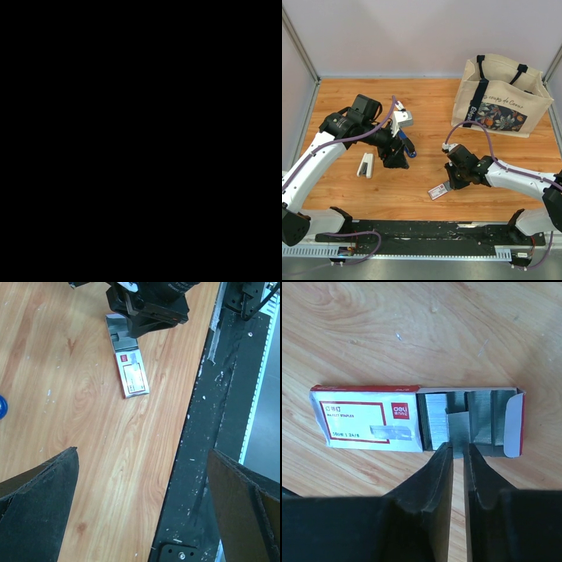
[request] Work out how far left or right the open staple box at (x=364, y=424) is from the claw. Report lengths in centimetres. Tell me briefly.
[reply] 5.5 centimeters left or so.
[request] How far in front of the tool tip does the open staple box at (x=364, y=424) sit along the gripper's pointing direction, ignoring sideways offset, in centimetres? Tell me briefly.
[reply] Still 1.7 centimeters.
[request] tool tip to the thin staple strip at (x=457, y=424), distance please
Report lengths in centimetres. Tell me briefly.
[reply] Roughly 1.3 centimeters.
